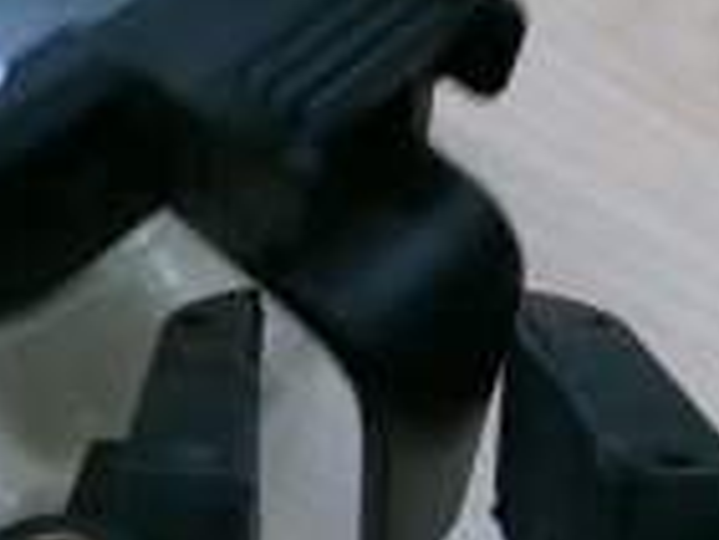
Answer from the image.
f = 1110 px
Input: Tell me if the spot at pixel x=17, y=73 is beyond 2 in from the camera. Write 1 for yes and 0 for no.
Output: 1
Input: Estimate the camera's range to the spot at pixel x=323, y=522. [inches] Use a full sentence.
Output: Along the camera's viewing axis, the spot at pixel x=323, y=522 is 6.0 in out.
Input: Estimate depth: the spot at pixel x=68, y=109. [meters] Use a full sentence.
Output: The distance between the lens and the spot at pixel x=68, y=109 is 0.074 m.
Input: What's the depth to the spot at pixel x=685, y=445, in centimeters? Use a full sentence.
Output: The spot at pixel x=685, y=445 is at a depth of 7.5 cm.
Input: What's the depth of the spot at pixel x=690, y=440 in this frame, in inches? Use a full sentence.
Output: From where the picture was taken, the spot at pixel x=690, y=440 is about 3.0 in away.
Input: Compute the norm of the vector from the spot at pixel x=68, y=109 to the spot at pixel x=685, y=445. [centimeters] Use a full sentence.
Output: The segment joining the spot at pixel x=68, y=109 and the spot at pixel x=685, y=445 has a length of 4.7 cm.
